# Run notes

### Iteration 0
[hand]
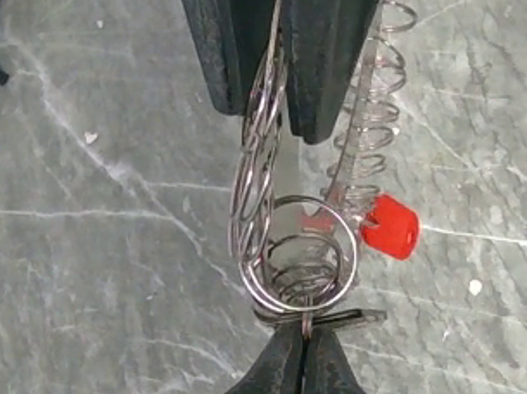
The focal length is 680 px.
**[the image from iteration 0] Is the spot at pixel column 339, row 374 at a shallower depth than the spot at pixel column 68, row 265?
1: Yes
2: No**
1: Yes

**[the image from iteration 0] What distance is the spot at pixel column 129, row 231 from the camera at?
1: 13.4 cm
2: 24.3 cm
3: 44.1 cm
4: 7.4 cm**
3: 44.1 cm


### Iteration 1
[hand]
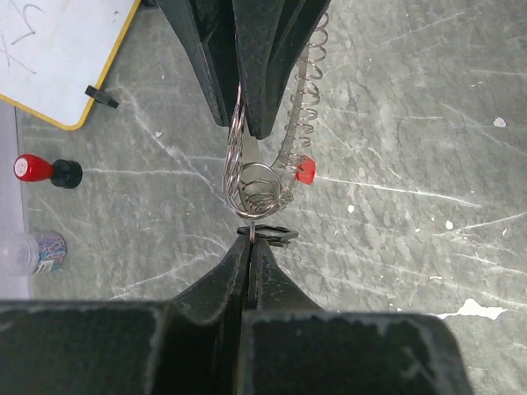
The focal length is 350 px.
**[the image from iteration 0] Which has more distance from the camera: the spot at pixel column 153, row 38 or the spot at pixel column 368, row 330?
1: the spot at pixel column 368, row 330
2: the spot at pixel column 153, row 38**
2: the spot at pixel column 153, row 38

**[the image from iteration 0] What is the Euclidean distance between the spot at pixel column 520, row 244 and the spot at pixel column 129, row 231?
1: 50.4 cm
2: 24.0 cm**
2: 24.0 cm

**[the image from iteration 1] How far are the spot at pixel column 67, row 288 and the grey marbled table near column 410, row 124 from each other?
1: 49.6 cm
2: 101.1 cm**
1: 49.6 cm

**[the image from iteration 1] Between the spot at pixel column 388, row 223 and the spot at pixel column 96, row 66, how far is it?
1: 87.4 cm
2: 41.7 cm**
2: 41.7 cm

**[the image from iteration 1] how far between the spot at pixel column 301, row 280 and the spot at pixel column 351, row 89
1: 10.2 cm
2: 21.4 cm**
2: 21.4 cm

